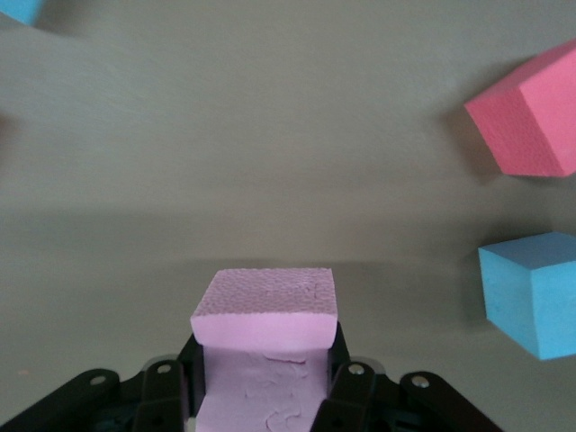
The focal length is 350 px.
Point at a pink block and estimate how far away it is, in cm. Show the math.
Pixel: (265, 311)
Edge pixels: (194, 310), (337, 310)
Size in pixels = 337 − 194 = 143 px
Actual size ≈ 5.5 cm
Distance from the camera = focal length × actual size / size in pixels = 350 × 5.5 / 143 = 13.5 cm
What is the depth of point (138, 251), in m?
0.262
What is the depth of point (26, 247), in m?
0.262
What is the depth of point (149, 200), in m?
0.256
